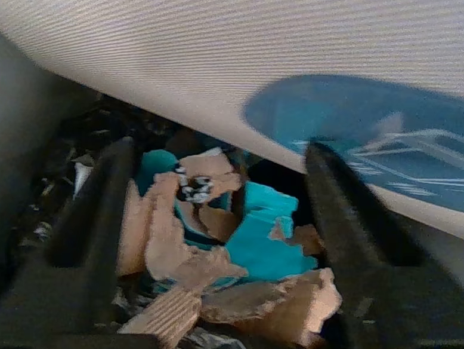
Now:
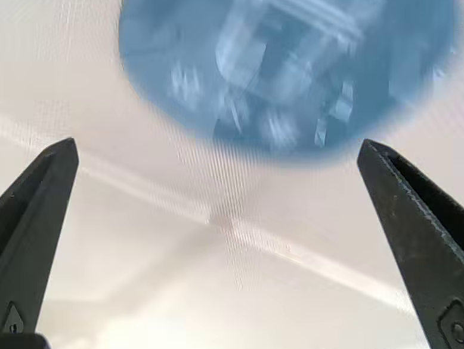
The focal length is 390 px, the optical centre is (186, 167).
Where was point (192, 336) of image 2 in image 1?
out of view
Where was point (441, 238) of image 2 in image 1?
on the gripper
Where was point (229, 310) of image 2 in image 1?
out of view
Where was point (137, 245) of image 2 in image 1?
out of view
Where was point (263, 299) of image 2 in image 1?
out of view
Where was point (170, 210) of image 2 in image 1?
out of view
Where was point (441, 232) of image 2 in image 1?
on the gripper
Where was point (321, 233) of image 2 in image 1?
out of view
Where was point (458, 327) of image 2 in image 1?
on the gripper
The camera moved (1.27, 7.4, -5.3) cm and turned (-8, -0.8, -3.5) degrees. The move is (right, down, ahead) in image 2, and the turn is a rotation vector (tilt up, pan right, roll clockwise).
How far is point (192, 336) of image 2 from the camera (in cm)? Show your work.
In image 1: out of view, so can't triangulate
Depth by eye ≈ 35.7 cm
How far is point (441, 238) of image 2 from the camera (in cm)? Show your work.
In image 1: it moves with the camera, so can't triangulate
Depth by eye ≈ 7.9 cm
